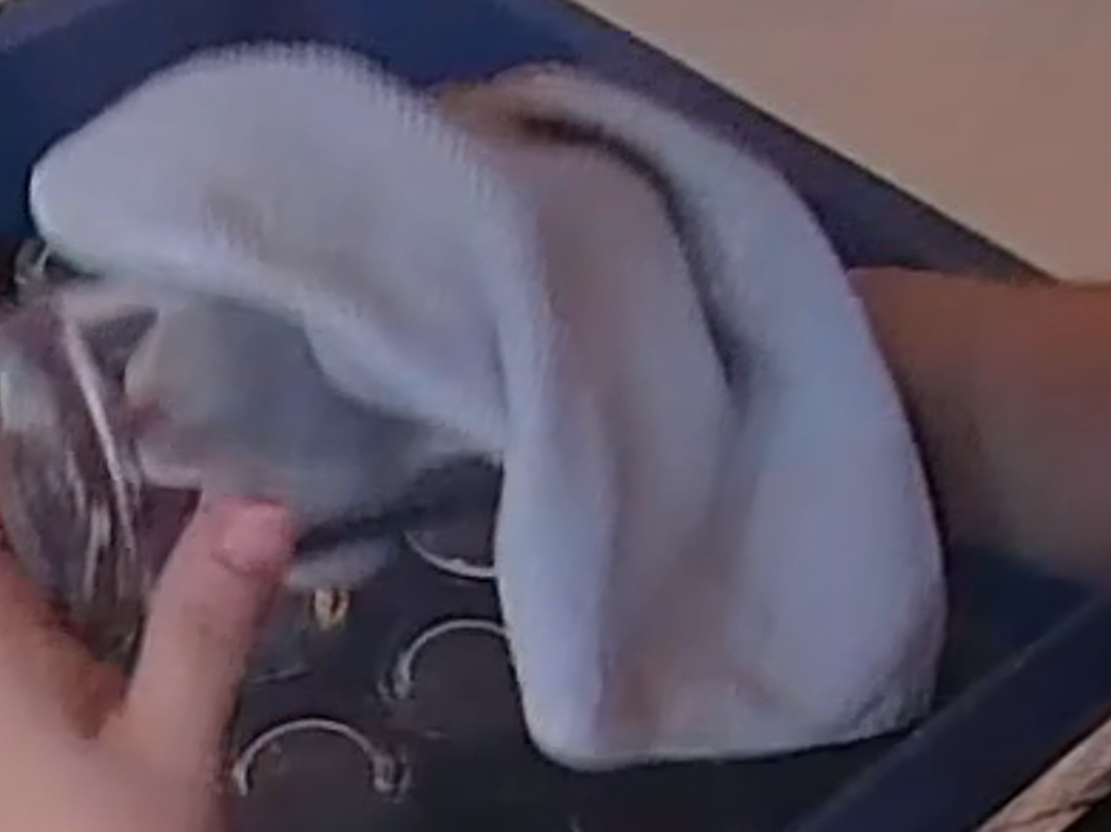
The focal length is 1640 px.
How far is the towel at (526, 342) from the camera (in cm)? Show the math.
Edges: (94, 116), (924, 710)
Real size ≈ 20.4 cm
Size in pixels = √((924 − 94)² + (710 − 116)²) = 1021 px
Depth = focal length × real size ÷ size in pixels = 1640 × 20.4 ÷ 1021 = 32.8 cm
